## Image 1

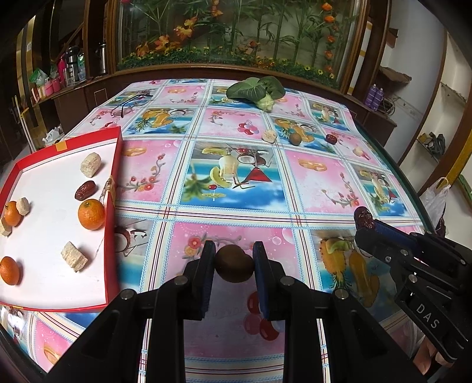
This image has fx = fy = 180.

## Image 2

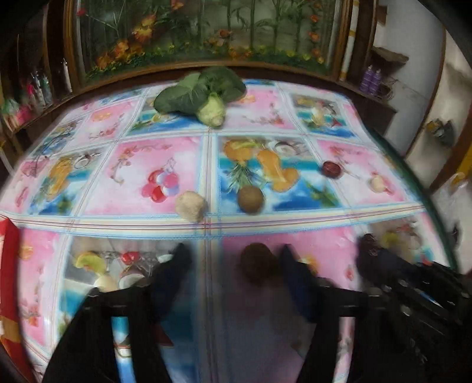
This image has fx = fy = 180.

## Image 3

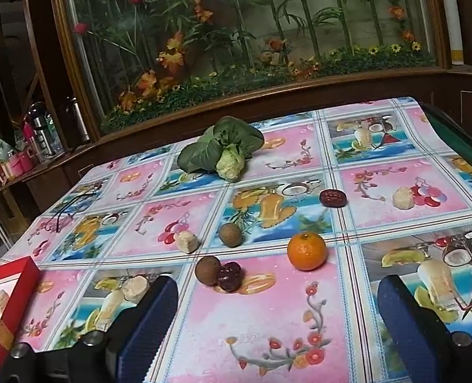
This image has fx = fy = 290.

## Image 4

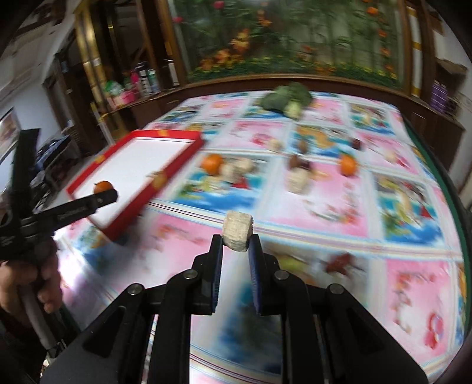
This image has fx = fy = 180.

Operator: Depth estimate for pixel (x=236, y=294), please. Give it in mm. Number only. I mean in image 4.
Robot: 147
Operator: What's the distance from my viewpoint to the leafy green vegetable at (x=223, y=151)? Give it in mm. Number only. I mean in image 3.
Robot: 412
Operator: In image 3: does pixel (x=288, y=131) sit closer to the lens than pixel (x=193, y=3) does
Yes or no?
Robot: yes
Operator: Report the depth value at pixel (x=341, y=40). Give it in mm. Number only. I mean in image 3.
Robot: 1104
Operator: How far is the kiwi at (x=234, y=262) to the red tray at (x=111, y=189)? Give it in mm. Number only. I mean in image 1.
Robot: 143
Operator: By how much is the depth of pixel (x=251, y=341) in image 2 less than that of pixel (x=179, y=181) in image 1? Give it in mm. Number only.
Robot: 124
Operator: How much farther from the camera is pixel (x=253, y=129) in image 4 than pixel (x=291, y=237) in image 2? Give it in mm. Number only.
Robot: 233
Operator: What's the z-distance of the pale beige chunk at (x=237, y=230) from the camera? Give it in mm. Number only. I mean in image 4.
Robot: 117
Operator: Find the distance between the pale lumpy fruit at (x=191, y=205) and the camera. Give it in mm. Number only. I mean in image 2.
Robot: 134
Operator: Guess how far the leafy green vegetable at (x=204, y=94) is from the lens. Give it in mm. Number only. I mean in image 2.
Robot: 216
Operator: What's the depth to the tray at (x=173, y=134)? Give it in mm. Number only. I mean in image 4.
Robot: 381
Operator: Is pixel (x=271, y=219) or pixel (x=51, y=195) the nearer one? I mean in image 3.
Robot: pixel (x=271, y=219)
